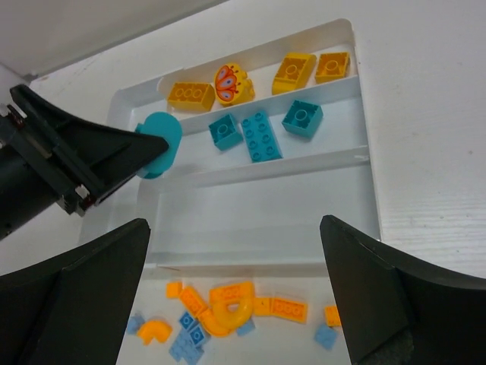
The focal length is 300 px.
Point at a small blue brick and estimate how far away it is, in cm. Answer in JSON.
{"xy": [302, 119], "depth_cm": 31.6}
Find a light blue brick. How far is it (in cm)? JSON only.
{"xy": [244, 330], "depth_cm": 28.2}
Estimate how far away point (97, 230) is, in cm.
39.9
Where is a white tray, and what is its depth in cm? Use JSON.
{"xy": [220, 209], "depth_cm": 34.7}
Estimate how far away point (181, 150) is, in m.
0.406
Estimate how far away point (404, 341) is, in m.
0.072
